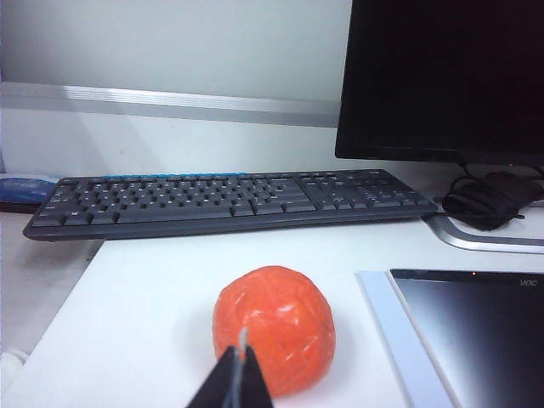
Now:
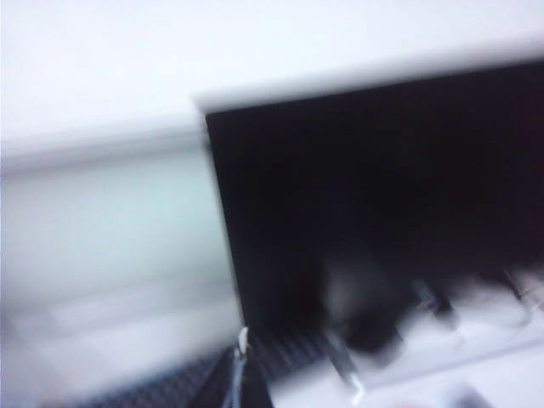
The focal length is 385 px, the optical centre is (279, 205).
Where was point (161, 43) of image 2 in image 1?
out of view
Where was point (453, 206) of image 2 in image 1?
out of view
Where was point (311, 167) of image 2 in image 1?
out of view
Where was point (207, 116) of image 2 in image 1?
out of view
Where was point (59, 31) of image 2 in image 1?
out of view
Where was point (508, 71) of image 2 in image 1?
out of view
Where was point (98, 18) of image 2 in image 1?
out of view
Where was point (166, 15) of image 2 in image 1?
out of view
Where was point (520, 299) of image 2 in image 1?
out of view
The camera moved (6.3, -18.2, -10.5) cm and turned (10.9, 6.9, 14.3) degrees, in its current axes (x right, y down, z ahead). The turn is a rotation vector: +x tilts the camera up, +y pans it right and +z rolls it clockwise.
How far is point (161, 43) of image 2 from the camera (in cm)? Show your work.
In image 1: out of view, so can't triangulate
Depth: about 62.8 cm
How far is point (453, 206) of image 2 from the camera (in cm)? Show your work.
In image 1: out of view, so can't triangulate
Depth: about 55.6 cm
